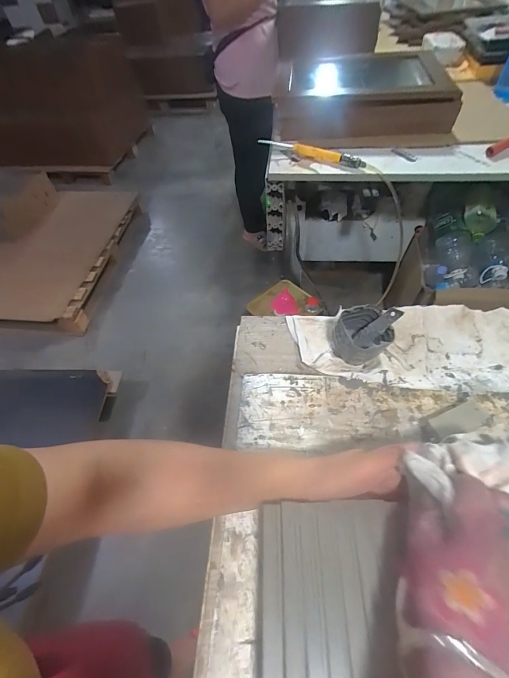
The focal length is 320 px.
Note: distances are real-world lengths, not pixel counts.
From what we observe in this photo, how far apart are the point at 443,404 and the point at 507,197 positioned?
3.875 ft

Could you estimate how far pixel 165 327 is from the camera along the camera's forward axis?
1933mm

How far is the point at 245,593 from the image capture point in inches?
12.09

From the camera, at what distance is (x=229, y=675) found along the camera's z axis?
276mm

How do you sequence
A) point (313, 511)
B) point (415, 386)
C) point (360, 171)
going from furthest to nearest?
point (360, 171)
point (415, 386)
point (313, 511)

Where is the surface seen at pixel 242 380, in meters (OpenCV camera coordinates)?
(-0.017, 0.057, 0.450)

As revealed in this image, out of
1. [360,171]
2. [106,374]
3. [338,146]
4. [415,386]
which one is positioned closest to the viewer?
[415,386]

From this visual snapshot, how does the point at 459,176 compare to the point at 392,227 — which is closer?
the point at 459,176

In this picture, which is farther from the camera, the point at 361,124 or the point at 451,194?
the point at 451,194

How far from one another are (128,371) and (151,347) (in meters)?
0.21

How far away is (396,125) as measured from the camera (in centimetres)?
91.3

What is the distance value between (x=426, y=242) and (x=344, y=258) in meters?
0.34

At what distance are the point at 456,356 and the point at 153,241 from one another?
8.176 ft

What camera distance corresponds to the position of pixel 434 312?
1.578 ft

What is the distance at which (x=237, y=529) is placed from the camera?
1.115 feet

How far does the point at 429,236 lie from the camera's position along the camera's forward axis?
3.966 feet

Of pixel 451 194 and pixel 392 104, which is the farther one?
pixel 451 194

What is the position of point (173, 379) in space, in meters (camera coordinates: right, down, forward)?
(-0.413, 0.207, 1.645)

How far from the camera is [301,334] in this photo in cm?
48.9

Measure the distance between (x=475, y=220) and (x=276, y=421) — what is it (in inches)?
41.05

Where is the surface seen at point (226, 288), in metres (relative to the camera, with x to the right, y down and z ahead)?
(-0.181, -0.322, 2.053)

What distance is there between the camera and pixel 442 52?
1127 mm

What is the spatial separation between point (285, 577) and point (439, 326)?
0.38 meters
